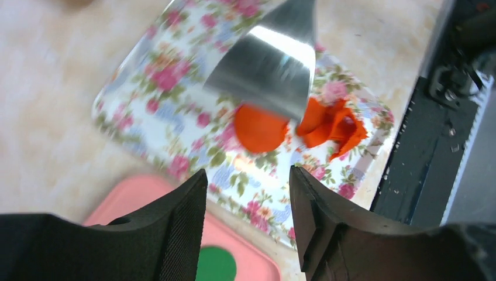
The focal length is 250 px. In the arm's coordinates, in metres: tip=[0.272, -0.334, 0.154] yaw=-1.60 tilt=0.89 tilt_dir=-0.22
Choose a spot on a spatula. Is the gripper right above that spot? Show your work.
Spatula: pixel (264, 70)
Where the gripper would land: (223, 156)
Gap right in the image ≈ 0.019 m
Gap up in the image ≈ 0.074 m
Image right, in the arm's axes = (cos(yaw), sin(yaw)) = (cos(-1.60), sin(-1.60)) = (-0.029, -1.000)
Image up, in the arm's axes = (-sin(yaw), cos(yaw)) = (1.000, -0.029)
Move = gap right × image right + gap up × image up = 0.019 × (-0.029, -1.000) + 0.074 × (1.000, -0.029) = (0.073, -0.021) m
Goal = tip + move = (0.272, -0.334) + (0.073, -0.021) = (0.345, -0.355) m
Length of the move = √(0.073² + (-0.021)²) = 0.076 m
Lined up (within 0.02 m)? 0.076 ≥ 0.02, so no
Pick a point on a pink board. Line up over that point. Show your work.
Pink board: pixel (145, 187)
Where the gripper would land: (223, 156)
Gap right in the image ≈ -0.082 m
Gap up in the image ≈ -0.031 m
Image right, in the arm's axes = (cos(yaw), sin(yaw)) = (cos(-1.60), sin(-1.60)) = (-0.029, -1.000)
Image up, in the arm's axes = (-sin(yaw), cos(yaw)) = (1.000, -0.029)
Move = gap right × image right + gap up × image up = -0.082 × (-0.029, -1.000) + (-0.031) × (1.000, -0.029) = (-0.029, 0.083) m
Goal = tip + move = (0.272, -0.334) + (-0.029, 0.083) = (0.243, -0.251) m
Length of the move = √((-0.029)² + 0.083²) = 0.088 m
Lined up before the move (within 0.02 m)? 0.088 ≥ 0.02, so no
